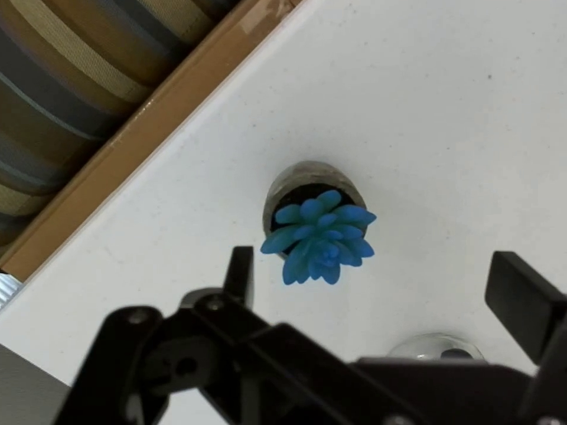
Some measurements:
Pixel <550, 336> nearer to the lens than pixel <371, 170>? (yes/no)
yes
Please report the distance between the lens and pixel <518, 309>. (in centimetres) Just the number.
13.8
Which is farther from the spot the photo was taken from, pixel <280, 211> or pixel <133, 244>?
pixel <133, 244>
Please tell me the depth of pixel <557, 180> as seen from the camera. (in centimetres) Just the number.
29.7
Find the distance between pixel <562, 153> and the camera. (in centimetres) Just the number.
28.9
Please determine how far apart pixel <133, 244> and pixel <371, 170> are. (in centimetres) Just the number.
17.7
